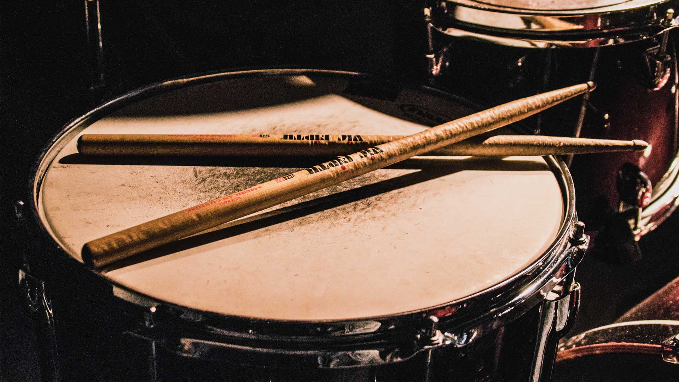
Prompt: Along the viewing direction, how far away is the wooden drumstick at (326,146)? No need to be exact.
Response: 60 cm

Prompt: If you measured from the camera, would the surface at (341,81) or the snare drum at (303,253) be closer?
Response: the snare drum at (303,253)

Prompt: What is the depth separation between the surface at (335,287) and the surface at (567,55), the farther of the two? No need to be exact.
Response: 25 cm

Prompt: Is the gap between the camera and the surface at (454,186) smaller than 120 cm?
Response: yes

